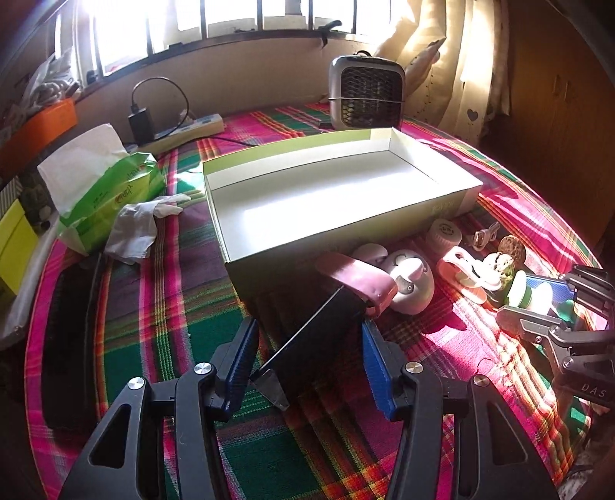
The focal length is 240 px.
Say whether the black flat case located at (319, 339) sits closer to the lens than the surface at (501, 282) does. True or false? True
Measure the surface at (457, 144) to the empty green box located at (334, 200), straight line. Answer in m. Estimated: 0.351 m.
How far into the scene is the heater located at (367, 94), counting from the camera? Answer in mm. 275 mm, roughly.
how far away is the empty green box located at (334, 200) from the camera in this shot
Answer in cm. Estimated at 20.8 cm.
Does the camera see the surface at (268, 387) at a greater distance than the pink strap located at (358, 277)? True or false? False
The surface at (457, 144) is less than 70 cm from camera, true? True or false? True
